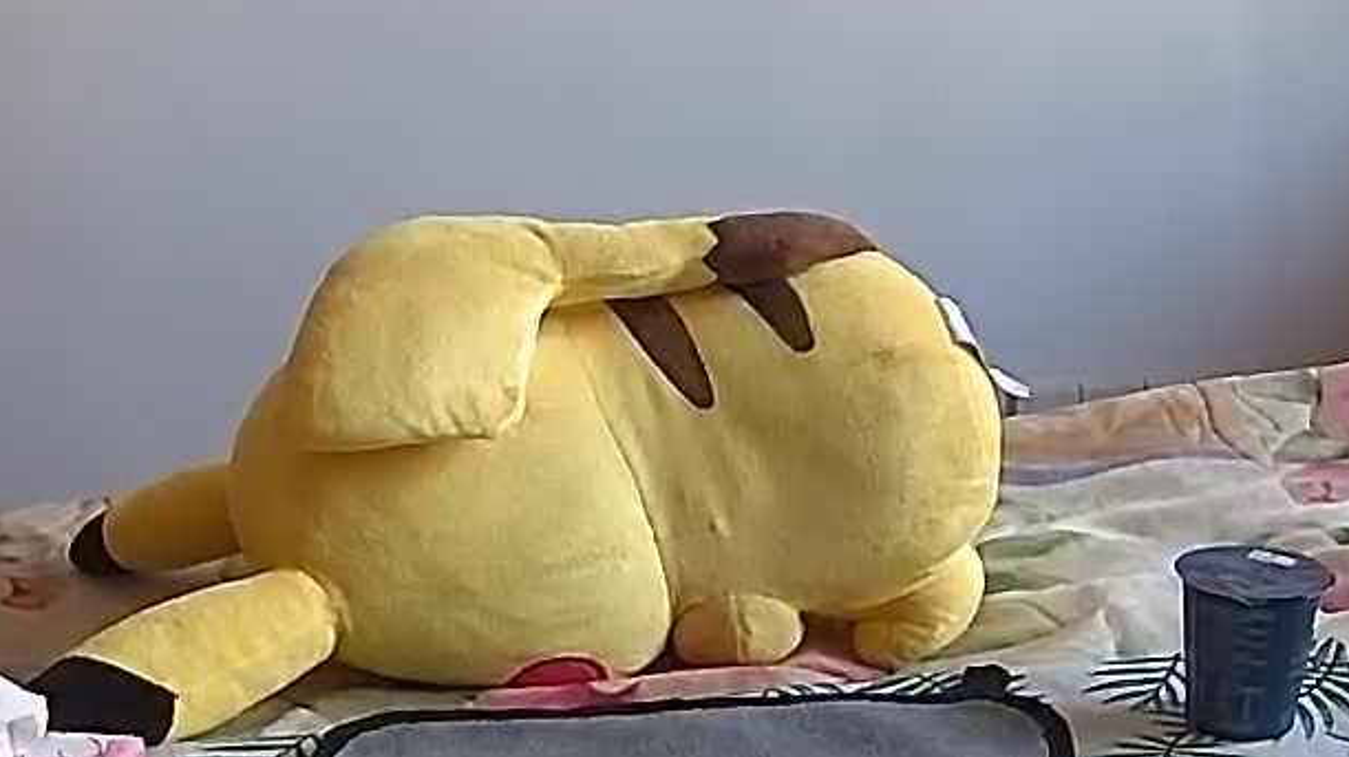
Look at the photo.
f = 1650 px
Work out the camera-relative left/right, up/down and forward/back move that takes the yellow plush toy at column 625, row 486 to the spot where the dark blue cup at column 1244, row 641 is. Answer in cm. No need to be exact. right by 24 / down by 6 / back by 18
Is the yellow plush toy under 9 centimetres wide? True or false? False
